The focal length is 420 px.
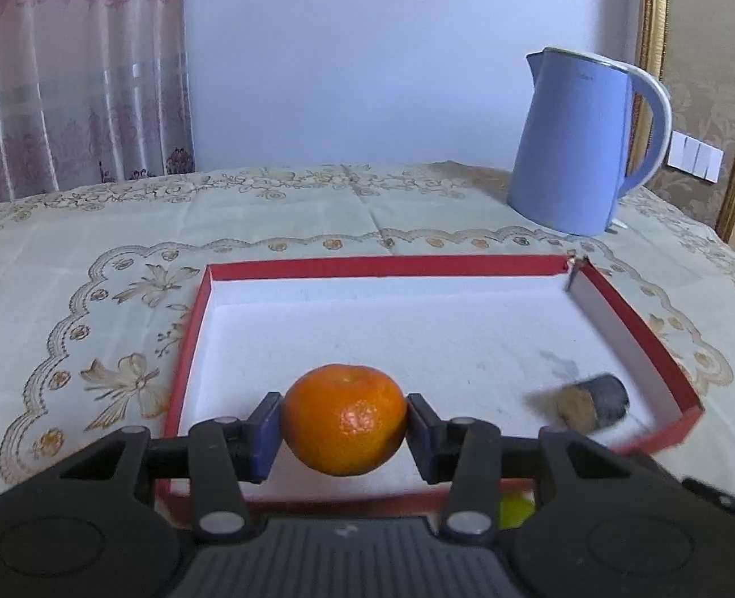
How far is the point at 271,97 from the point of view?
1.082 meters

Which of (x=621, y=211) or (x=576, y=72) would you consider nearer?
(x=576, y=72)

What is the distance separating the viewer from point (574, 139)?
0.445 metres

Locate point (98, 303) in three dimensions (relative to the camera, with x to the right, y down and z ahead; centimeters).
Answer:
(-22.2, 0.4, 30.0)

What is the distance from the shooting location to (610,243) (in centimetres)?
48.4

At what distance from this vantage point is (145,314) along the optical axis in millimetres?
293

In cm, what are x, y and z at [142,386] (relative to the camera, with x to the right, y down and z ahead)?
(-14.1, 5.5, 23.5)

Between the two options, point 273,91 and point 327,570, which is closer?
point 327,570

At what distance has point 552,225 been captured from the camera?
1.635 ft

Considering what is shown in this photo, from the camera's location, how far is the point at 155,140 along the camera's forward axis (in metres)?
1.098

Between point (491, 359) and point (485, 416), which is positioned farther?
point (491, 359)

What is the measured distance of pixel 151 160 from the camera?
3.569 feet

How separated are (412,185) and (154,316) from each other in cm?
40.0

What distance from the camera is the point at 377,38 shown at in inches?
37.33

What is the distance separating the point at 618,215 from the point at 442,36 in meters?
0.664

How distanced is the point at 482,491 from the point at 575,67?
1.669 ft

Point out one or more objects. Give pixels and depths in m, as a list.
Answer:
- red tray [381,266]: 0.321 m
- blue electric kettle [582,144]: 0.444 m
- orange mandarin [345,419]: 0.125 m

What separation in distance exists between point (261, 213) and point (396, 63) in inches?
30.02
